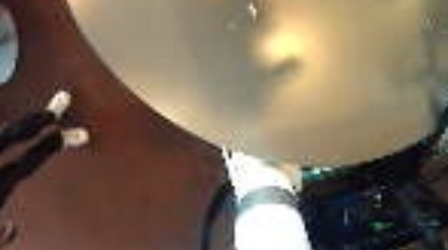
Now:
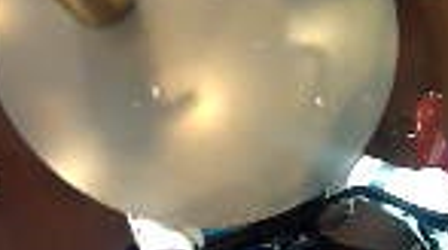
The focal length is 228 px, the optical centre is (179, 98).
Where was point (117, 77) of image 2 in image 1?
[208, 2]
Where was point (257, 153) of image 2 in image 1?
[365, 83]
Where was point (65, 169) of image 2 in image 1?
[162, 104]
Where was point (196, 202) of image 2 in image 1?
[300, 135]
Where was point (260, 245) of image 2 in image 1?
[357, 194]
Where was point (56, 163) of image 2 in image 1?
[152, 99]
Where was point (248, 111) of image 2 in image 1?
[354, 32]
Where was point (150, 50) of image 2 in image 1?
out of view
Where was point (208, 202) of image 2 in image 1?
[313, 135]
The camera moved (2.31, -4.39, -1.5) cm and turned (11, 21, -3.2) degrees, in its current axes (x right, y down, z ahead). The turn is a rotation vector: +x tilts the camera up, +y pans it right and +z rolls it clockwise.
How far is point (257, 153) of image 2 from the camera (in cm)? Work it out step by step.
In image 1: (365, 83)
Lens distortion: too large to triangulate
Depth ≈ 37.0 cm
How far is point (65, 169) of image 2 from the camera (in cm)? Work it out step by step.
In image 1: (162, 104)
Lens distortion: too large to triangulate
Depth ≈ 33.1 cm
